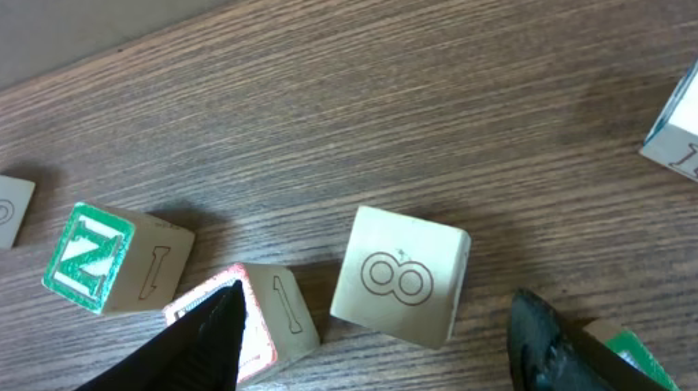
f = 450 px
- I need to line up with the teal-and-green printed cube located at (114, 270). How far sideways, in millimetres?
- 85 mm left
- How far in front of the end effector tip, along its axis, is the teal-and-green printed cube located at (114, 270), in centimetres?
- approx. 4.1 cm
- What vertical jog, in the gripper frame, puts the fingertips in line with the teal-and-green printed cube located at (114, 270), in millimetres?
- 25 mm down
